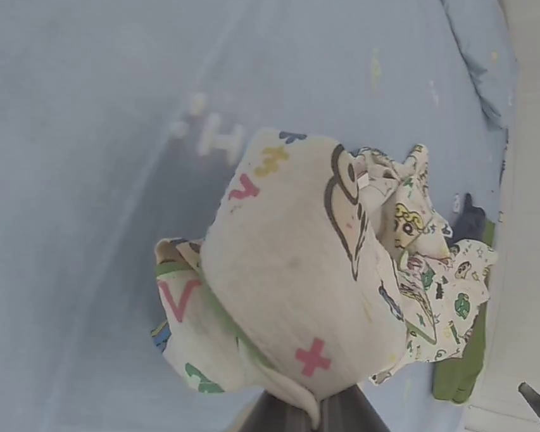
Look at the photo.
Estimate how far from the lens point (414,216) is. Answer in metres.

0.331 metres from the camera.

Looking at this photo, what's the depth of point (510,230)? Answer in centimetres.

93.9 centimetres, roughly.

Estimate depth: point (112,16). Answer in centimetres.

Close to 14.5 centimetres.

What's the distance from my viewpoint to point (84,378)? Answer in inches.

Close to 5.9 inches.

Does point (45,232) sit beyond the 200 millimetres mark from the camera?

no

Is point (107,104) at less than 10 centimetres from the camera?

no

